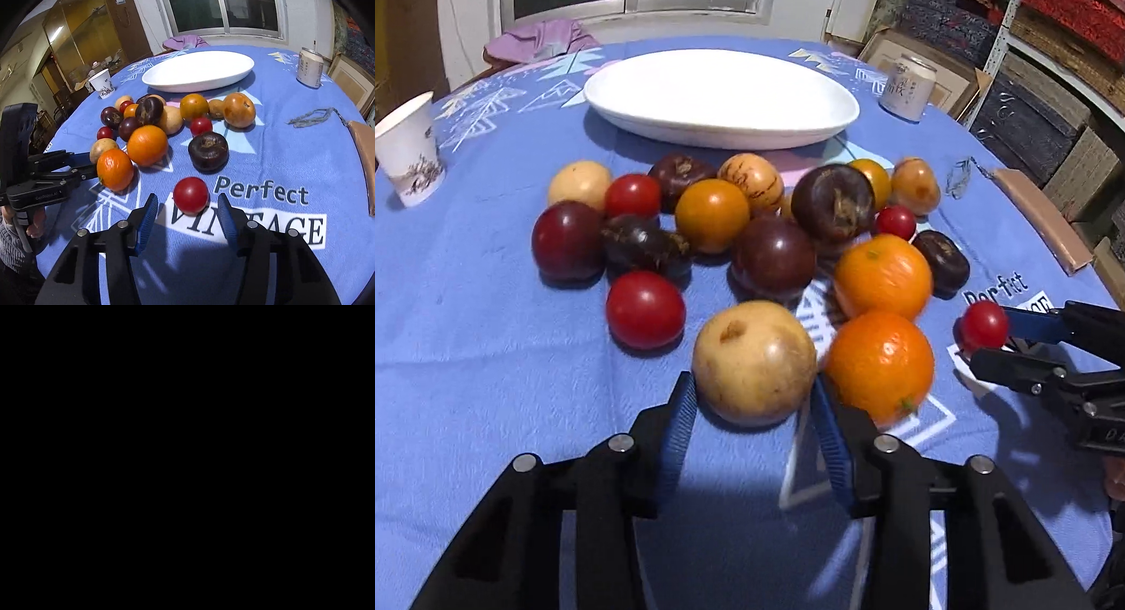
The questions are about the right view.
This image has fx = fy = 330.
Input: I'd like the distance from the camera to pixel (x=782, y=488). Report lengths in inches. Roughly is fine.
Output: approximately 4 in
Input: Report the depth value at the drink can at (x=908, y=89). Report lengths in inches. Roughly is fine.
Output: approximately 13 in
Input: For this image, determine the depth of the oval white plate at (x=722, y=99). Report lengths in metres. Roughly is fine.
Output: approximately 0.28 m
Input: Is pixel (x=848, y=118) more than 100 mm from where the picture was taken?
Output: yep
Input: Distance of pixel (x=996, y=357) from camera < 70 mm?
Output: nope
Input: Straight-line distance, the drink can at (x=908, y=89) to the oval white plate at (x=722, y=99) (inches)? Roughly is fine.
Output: approximately 10 in
